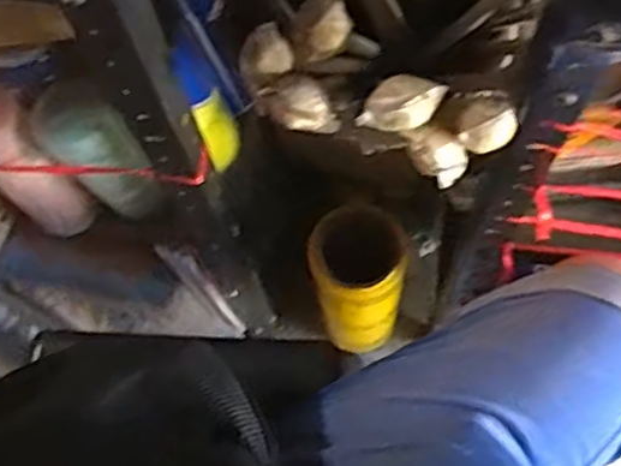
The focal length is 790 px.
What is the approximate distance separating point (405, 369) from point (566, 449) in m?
0.126

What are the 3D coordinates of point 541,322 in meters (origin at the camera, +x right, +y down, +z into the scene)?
(0.170, 0.066, 0.580)

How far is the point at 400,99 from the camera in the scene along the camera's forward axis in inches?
17.17

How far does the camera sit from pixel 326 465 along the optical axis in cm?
53.8

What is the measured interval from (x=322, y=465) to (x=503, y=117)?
265 mm

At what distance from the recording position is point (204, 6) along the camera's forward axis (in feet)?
2.047

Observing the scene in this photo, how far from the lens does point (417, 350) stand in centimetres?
61.4

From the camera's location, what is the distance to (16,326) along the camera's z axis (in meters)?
0.923

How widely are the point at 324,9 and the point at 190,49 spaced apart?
20.4 cm

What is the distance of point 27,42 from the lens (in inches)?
21.44

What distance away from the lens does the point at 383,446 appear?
529 mm

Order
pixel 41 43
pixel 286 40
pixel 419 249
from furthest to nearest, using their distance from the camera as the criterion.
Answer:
pixel 419 249 → pixel 41 43 → pixel 286 40

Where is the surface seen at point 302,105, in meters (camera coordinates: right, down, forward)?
(-0.005, -0.073, 0.450)

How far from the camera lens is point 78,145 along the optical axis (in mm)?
583

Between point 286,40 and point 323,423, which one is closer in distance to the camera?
point 286,40

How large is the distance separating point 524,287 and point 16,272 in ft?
1.640

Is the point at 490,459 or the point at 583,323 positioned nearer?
the point at 490,459

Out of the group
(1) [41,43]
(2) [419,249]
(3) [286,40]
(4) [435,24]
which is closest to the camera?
(3) [286,40]

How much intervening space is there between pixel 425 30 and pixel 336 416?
300mm

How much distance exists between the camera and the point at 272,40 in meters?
0.451

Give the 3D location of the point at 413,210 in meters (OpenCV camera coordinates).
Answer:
(0.132, -0.028, 1.007)

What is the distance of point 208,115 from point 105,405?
0.282m

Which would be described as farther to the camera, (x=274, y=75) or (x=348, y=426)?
(x=348, y=426)
